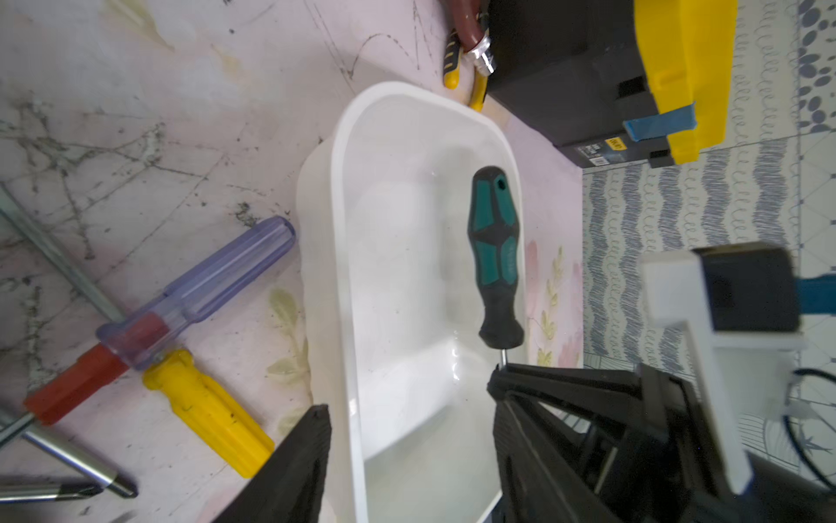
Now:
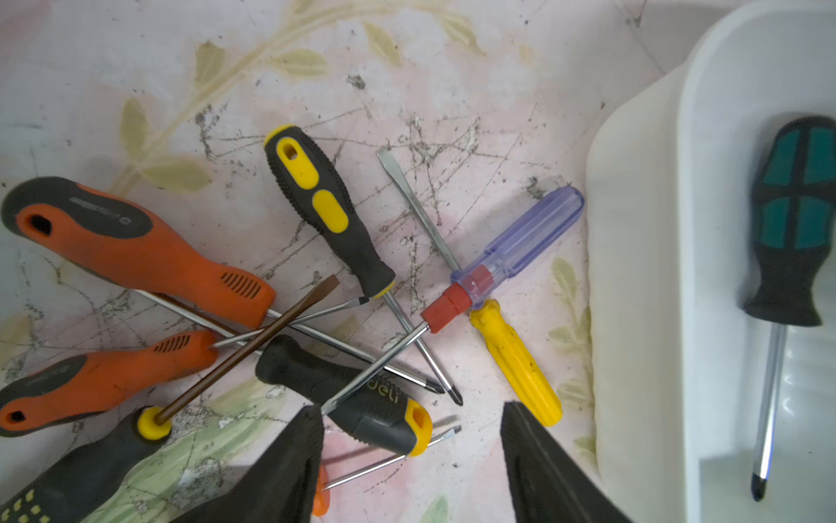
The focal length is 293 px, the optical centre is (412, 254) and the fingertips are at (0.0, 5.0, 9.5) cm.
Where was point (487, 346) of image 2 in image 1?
[173, 409]
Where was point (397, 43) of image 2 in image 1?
out of view
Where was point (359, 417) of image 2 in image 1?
out of view
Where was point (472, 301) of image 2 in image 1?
[127, 364]
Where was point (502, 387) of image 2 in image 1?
[205, 448]
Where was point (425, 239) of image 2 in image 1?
[58, 280]
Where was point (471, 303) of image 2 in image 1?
[126, 367]
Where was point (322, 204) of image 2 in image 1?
out of view
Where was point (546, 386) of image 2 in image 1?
[253, 433]
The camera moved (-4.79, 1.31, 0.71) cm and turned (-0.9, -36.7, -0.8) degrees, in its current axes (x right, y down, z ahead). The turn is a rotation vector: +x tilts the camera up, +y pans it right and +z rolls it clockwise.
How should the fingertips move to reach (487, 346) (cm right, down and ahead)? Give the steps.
Same point in image 1: (173, 409)
Lens distortion: small
Without the rotation = (173, 409) rotated by (0.9, 36.7, 0.8) degrees = (398, 368)
Parallax in x = 398 − 487 = -89 px
Pixels from centre = 398 − 412 = -14 px
Depth = (focal length × move right − pixels from centre × move ahead) / parallax = (293 × (-4.79) − (-14) × 0.71) / (-89) = (-1403.47 − (-9.94)) / (-89) = -1393.53 / (-89) = 15.7 cm
Right of the camera ≈ 4.0 cm
Down from the camera ≈ 4.6 cm
Offset = (right, down, depth) − fingertips = (4.0, 4.6, 15.7) − (0.0, 5.0, 9.5) = (4.0, -0.4, 6.2) cm
Between the fingers? no
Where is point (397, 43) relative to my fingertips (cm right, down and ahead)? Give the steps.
Same point in image 1: out of view, so can't triangulate
Estimated depth ≈ 15.5 cm
Right of the camera ≈ -0.8 cm
Down from the camera ≈ -10.5 cm
Offset = (right, down, depth) − fingertips = (-0.8, -10.5, 15.5) − (0.0, 5.0, 9.5) = (-0.8, -15.5, 6.0) cm
Between the fingers? no
